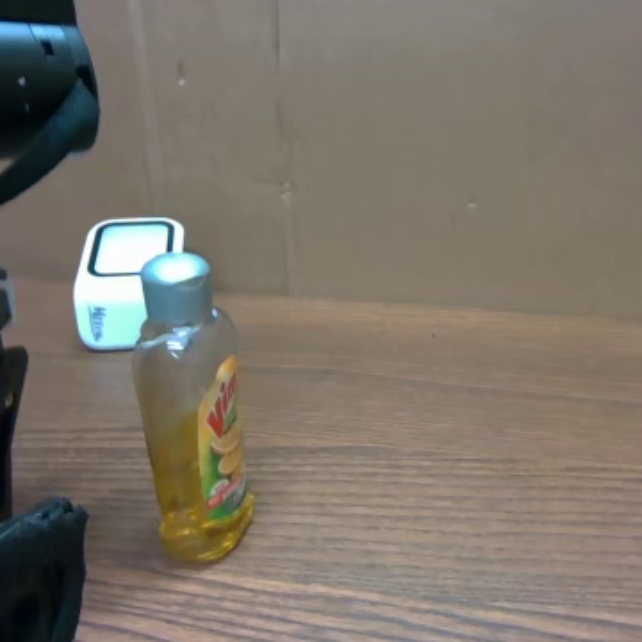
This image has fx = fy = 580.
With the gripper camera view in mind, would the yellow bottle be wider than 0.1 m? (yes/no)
No
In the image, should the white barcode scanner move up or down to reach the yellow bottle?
Down
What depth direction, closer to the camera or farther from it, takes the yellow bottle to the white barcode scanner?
Farther
